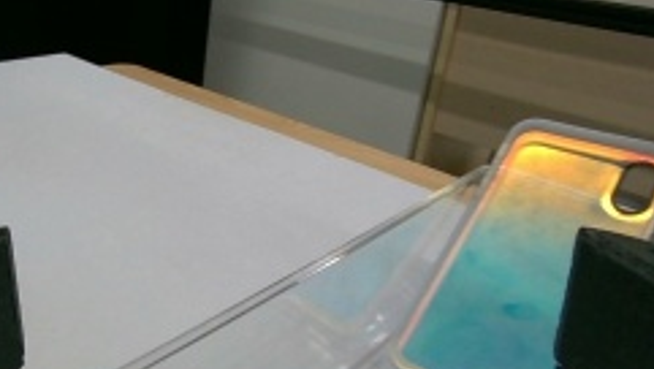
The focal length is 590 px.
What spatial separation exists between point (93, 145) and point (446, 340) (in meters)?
0.32

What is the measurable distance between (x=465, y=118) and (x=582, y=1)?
1.720 ft

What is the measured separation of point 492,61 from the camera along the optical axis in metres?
1.46

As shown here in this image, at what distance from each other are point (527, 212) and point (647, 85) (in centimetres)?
116.3

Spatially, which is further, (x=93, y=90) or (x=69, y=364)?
(x=93, y=90)

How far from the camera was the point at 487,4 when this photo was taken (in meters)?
1.11

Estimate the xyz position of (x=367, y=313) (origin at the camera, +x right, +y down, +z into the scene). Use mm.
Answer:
(16, 54, 251)

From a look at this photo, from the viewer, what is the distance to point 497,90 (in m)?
1.47

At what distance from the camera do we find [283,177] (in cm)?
44.7

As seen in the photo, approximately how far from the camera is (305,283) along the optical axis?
7.76 inches

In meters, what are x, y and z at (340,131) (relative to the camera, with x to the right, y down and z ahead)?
(0.032, -0.148, 1.703)

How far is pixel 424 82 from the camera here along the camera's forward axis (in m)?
1.54

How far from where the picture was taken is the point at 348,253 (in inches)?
8.48

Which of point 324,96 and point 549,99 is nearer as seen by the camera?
point 549,99

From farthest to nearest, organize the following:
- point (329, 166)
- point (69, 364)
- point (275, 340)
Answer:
point (329, 166) → point (69, 364) → point (275, 340)

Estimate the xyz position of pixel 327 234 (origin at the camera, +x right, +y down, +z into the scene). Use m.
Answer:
(-0.001, 0.032, 0.374)

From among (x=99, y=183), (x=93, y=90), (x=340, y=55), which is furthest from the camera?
(x=340, y=55)

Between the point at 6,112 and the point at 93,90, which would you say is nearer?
the point at 6,112

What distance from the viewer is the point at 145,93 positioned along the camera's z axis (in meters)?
0.59

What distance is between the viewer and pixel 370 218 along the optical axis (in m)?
0.41

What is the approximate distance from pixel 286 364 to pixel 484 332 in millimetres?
100

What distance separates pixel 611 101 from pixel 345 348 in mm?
1264

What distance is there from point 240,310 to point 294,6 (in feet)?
5.25
